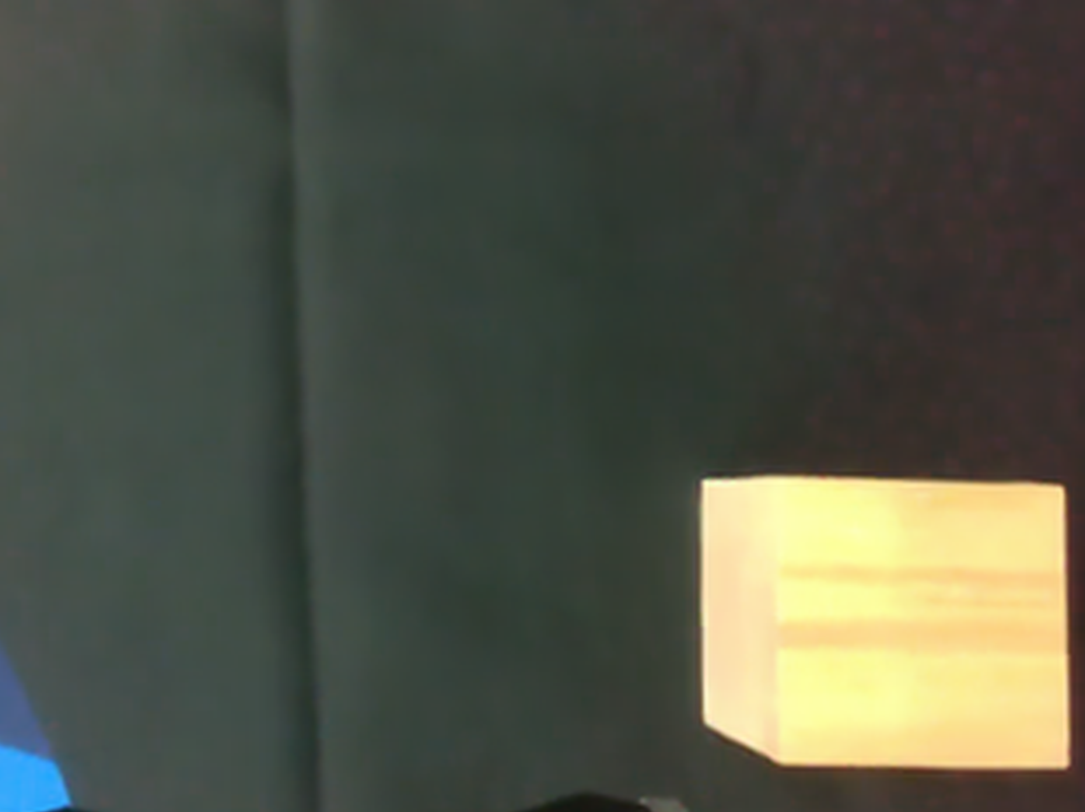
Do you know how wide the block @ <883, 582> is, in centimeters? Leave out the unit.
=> 7.8
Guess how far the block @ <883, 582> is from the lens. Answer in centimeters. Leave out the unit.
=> 32.8
